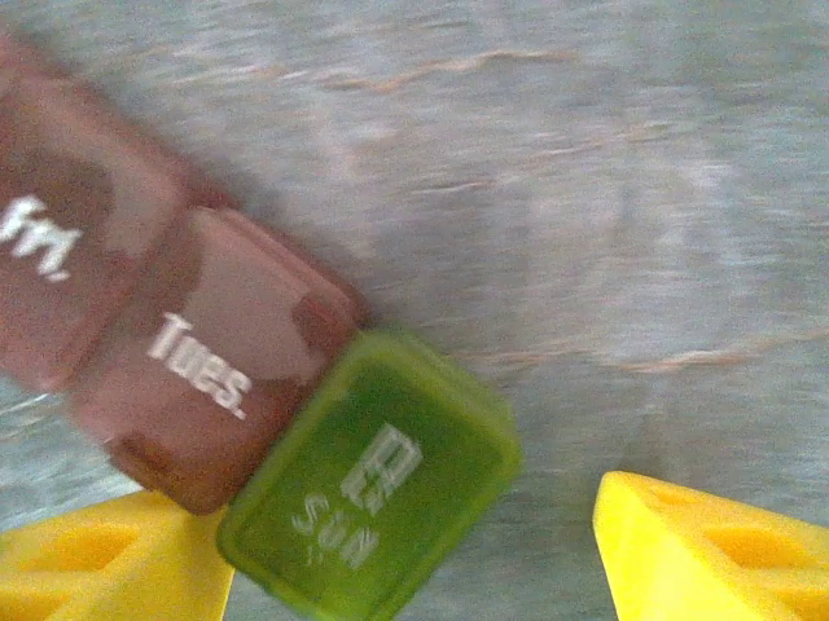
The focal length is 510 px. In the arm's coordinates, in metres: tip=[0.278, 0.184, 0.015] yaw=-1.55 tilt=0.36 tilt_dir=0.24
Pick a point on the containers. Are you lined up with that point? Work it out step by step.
Containers: pixel (213, 349)
Going straight down, the gripper lands at: (421, 496)
Offset right in the image ~ -0.026 m
Offset up in the image ~ 0.032 m
Image right, in the arm's axes = (cos(yaw), sin(yaw)) = (cos(-1.55), sin(-1.55)) = (0.021, -1.000)
Image up, in the arm's axes = (-sin(yaw), cos(yaw)) = (1.000, 0.021)
Move = offset right * image right + offset up * image up = -0.026 * (0.021, -1.000) + 0.032 * (1.000, 0.021) = (0.031, 0.027) m
New position = tip + move = (0.278, 0.184) + (0.031, 0.027) = (0.309, 0.211) m
Length of the move = sqrt(0.031**2 + 0.027**2) = 0.041 m
Lined up (within 0.02 m)? 0.041 >= 0.02, so no
